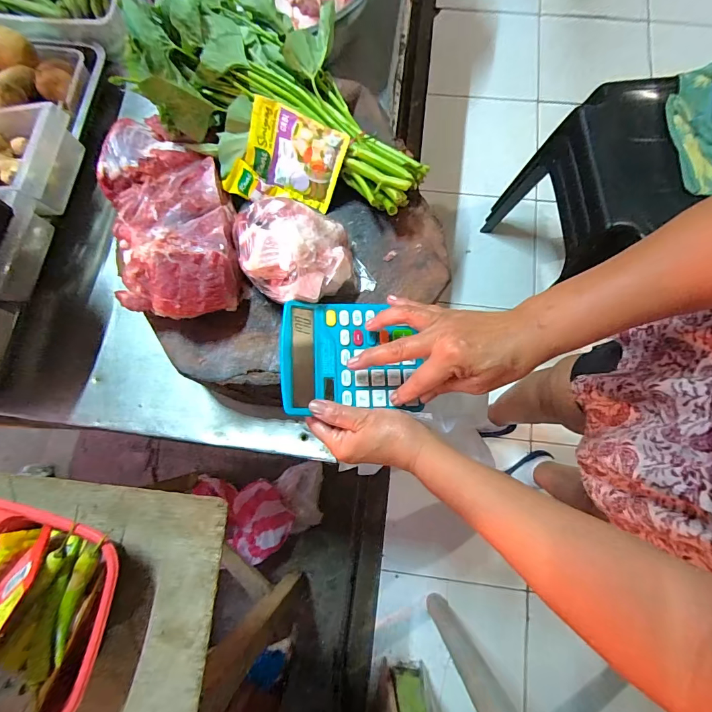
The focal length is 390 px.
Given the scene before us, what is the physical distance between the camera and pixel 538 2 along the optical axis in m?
1.441

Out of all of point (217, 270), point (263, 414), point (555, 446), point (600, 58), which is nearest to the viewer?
point (217, 270)

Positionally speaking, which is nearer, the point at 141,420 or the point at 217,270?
the point at 217,270

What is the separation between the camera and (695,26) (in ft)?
4.828

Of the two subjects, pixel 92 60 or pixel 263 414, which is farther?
pixel 92 60

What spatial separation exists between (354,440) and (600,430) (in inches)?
12.99

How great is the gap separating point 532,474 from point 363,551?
528 millimetres

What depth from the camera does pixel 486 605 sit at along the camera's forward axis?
40.13 inches

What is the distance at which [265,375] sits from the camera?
1.427 ft

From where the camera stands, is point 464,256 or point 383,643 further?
point 464,256

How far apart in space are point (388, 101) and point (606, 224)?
0.442 metres

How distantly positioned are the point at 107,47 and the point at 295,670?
4.327 ft

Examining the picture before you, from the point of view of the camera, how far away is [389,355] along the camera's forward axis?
36.4 cm

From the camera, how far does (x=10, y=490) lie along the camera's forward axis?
0.374 meters

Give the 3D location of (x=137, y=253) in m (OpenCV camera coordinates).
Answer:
(-0.226, -0.106, 0.407)

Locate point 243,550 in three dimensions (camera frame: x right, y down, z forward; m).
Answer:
(-0.301, 0.521, 1.057)

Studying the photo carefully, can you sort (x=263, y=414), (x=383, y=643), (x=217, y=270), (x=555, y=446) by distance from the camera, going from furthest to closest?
1. (x=555, y=446)
2. (x=383, y=643)
3. (x=263, y=414)
4. (x=217, y=270)

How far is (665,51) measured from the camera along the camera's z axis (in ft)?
4.959

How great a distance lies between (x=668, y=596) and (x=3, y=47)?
0.957 meters

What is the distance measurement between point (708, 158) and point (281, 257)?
2.851ft

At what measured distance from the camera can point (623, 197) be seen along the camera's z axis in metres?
0.723

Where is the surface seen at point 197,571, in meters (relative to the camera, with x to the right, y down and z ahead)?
(-0.137, 0.187, 0.342)

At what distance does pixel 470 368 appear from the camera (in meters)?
0.341
